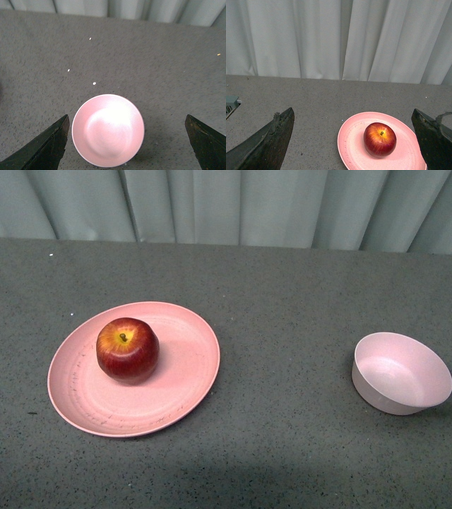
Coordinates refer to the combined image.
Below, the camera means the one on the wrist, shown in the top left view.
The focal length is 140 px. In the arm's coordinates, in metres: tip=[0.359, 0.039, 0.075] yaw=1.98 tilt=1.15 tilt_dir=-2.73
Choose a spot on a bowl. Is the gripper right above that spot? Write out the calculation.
Bowl: pixel (108, 130)
Going straight down, the gripper lands at: (116, 157)
Gap right in the picture ≈ -0.015 m
Gap up in the picture ≈ 0.050 m
Picture right, in the arm's axes = (cos(yaw), sin(yaw)) = (cos(1.98), sin(1.98)) = (-0.398, 0.917)
Picture up, in the arm's axes = (-sin(yaw), cos(yaw)) = (-0.917, -0.398)
Move = gap right × picture right + gap up × picture up = -0.015 × (-0.398, 0.917) + 0.050 × (-0.917, -0.398) = (-0.040, -0.034) m
Goal = tip + move = (0.359, 0.039) + (-0.040, -0.034) = (0.319, 0.005) m
Length of the move = √((-0.040)² + (-0.034)²) = 0.052 m
Lined up (within 0.02 m)? 0.052 ≥ 0.02, so no
